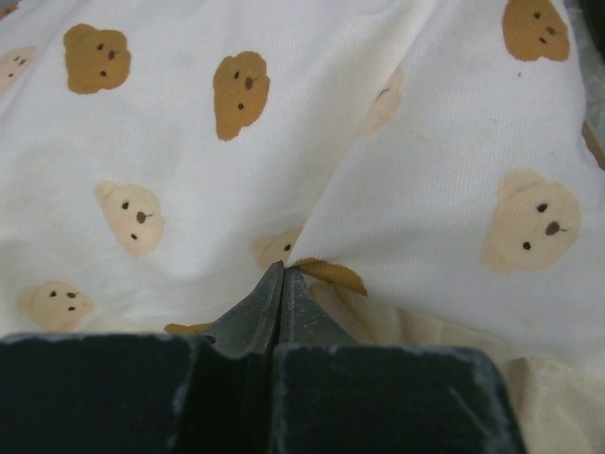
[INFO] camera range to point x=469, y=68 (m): 0.15
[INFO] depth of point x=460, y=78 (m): 0.15
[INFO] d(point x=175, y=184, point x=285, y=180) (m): 0.06
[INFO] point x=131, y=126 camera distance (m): 0.20
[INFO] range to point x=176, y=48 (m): 0.20
